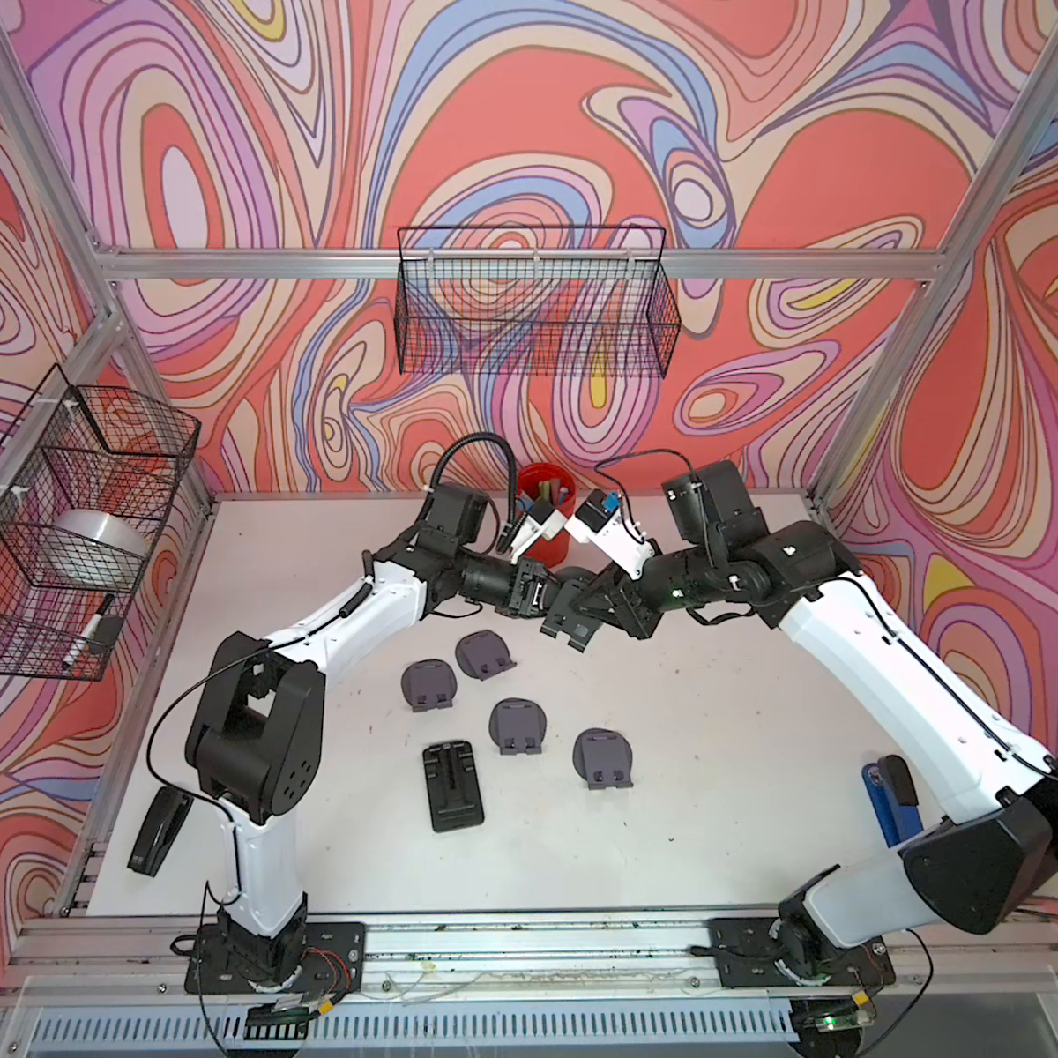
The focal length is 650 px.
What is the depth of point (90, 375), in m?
0.85
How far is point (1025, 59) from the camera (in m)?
0.75
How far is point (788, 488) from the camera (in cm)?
127.4
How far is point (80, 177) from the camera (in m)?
0.83
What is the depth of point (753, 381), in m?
1.09
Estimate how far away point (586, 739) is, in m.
0.91
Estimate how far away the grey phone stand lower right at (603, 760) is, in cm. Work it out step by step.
Physical size ≈ 8.9 cm
Opposite edges: (570, 760), (636, 760)
Apparent size = 636 − 570 = 66 px
Depth = focal length × physical size / apparent size = 650 × 8.9 / 66 = 87.7 cm
